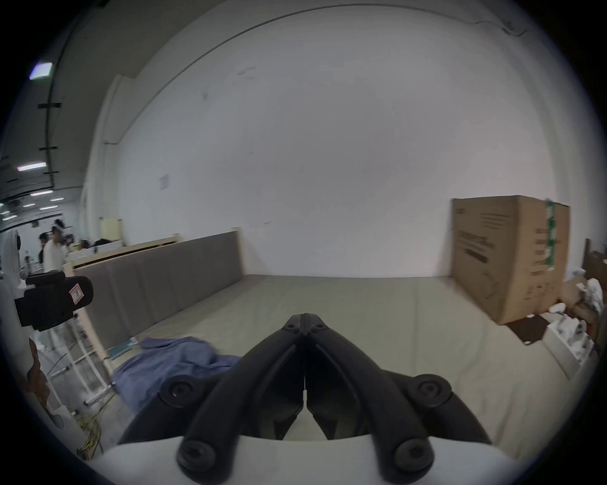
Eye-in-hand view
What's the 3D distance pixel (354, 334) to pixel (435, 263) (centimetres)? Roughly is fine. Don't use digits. eighty centimetres
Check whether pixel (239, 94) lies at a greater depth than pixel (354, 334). yep
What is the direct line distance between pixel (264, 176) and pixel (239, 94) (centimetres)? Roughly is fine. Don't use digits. eighty-eight centimetres
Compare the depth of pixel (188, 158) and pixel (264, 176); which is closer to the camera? pixel (264, 176)
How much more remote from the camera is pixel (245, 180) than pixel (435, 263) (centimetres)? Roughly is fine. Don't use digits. thirty-two centimetres
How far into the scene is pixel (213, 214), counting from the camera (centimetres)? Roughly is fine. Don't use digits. one hundred forty-three centimetres
